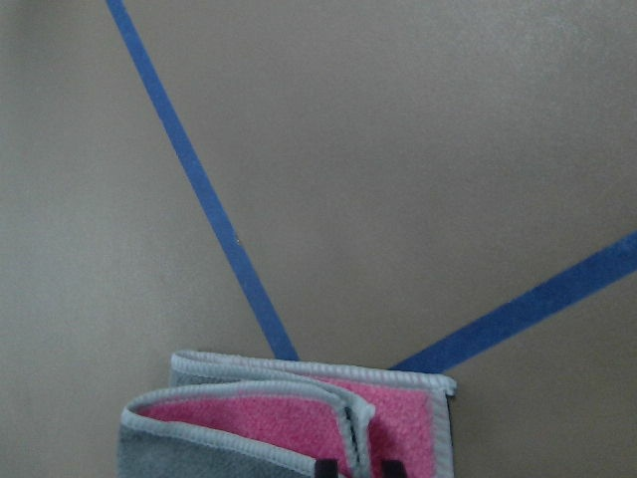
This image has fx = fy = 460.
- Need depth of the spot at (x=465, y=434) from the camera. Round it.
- 16 cm
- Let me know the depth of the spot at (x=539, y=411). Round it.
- 15 cm
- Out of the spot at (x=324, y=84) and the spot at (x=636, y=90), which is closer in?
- the spot at (x=636, y=90)
